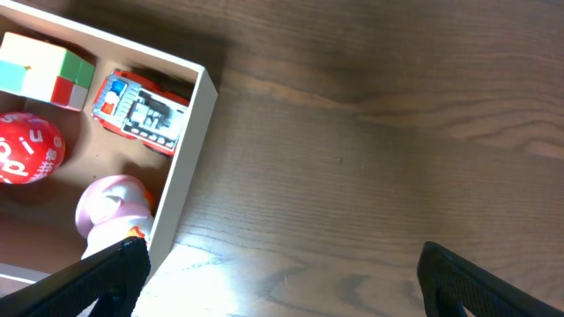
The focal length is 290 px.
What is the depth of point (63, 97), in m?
0.26
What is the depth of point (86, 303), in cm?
6.8
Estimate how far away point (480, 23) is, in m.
0.35
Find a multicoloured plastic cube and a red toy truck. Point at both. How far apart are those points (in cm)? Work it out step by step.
Multicoloured plastic cube: at (46, 75), depth ≈ 24.4 cm
Red toy truck: at (139, 111), depth ≈ 22.9 cm
Gap in the image plane ≈ 9.4 cm
Depth gap = 24.4 − 22.9 = 1.5 cm
Distance = √(gap in the image plane² + depth gap²) = √(9.4² + 1.5²) = 9.5 cm
